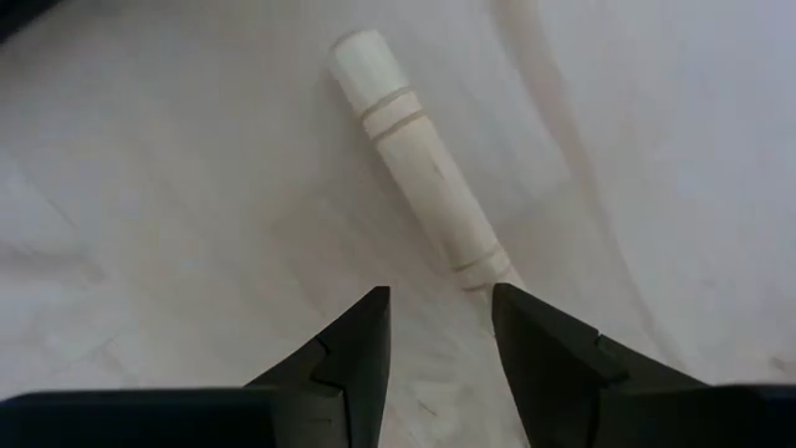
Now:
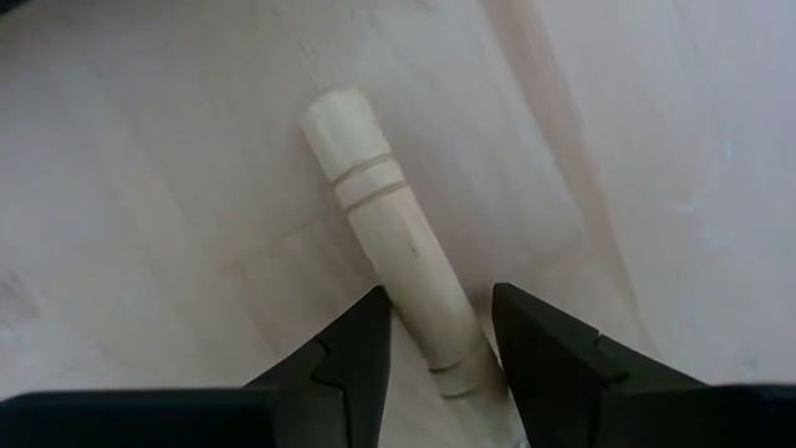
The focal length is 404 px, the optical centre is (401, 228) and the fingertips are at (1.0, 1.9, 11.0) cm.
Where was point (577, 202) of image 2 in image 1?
[563, 152]
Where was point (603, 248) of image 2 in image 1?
[588, 193]
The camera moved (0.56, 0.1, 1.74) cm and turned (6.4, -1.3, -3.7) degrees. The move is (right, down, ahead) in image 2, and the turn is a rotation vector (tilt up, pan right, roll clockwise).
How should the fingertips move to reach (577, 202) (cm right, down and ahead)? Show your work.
Same point in image 1: (563, 152)
Lens distortion: small
With the camera's turn undone = (563, 152) rotated by (-6.4, 1.3, 3.7) degrees = (575, 208)
Shift in y = 208 − 202 = 6 px, too small to triangulate
Estimated depth ≈ 11.5 cm
Right of the camera = (x − centre x) × depth / focal length = (577 − 401) × 11.5 / 404 = 5.0 cm
Down from the camera = (y − centre y) × depth / focal length = (202 − 228) × 11.5 / 404 = -0.7 cm
From the fingertips = (right, down, depth) − fingertips = (5.0, -0.7, 11.5) − (1.0, 1.9, 11.0) = (4.0, -2.6, 0.5) cm
Between the fingers? no
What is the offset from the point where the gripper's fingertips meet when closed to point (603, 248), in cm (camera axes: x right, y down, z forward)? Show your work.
Same point in image 1: (588, 193)
Lens distortion: small
With the camera's turn undone = (588, 193) rotated by (-6.4, 1.3, 3.7) degrees = (599, 251)
Shift in x = 599 − 603 = -4 px, too small to triangulate
Estimated depth ≈ 11.7 cm
Right of the camera = (x − centre x) × depth / focal length = (603 − 401) × 11.7 / 404 = 5.8 cm
Down from the camera = (y − centre y) × depth / focal length = (248 − 228) × 11.7 / 404 = 0.6 cm
From the fingertips = (right, down, depth) − fingertips = (5.8, 0.6, 11.7) − (1.0, 1.9, 11.0) = (4.8, -1.3, 0.7) cm
Between the fingers? maybe
